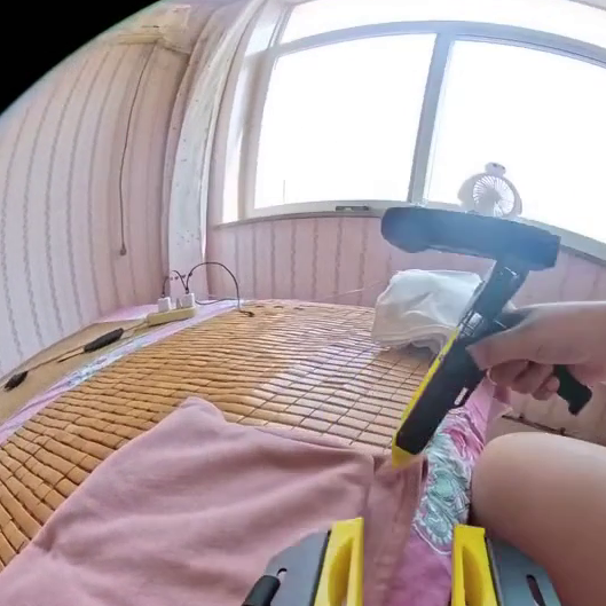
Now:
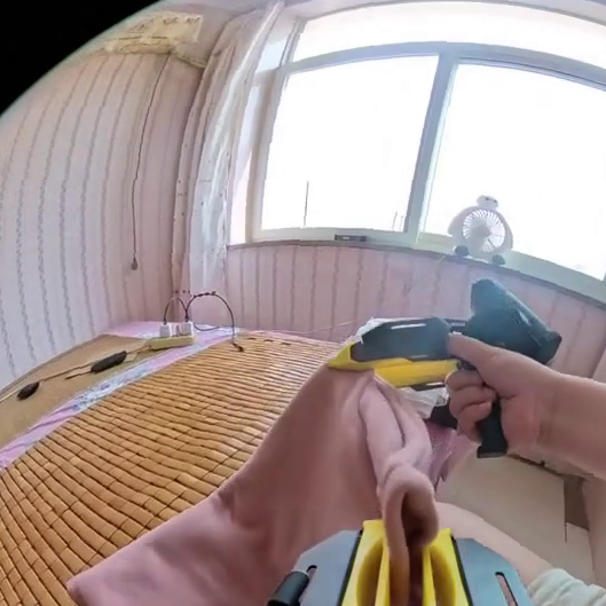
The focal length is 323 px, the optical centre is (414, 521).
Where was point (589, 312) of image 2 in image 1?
[603, 274]
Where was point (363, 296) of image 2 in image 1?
[369, 264]
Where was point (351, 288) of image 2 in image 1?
[355, 258]
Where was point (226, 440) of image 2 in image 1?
[259, 387]
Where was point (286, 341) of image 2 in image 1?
[299, 306]
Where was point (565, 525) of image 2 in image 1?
hidden
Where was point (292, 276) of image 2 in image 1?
[292, 250]
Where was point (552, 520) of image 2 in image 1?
hidden
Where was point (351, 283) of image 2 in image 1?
[355, 253]
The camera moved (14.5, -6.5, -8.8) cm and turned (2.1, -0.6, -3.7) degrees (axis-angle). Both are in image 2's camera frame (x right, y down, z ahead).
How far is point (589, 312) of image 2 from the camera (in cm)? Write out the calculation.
In image 1: (603, 274)
Lens distortion: too large to triangulate
Estimated depth ≈ 124.2 cm
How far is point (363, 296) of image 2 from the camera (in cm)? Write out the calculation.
In image 1: (369, 264)
Lens distortion: too large to triangulate
Estimated depth ≈ 151.7 cm
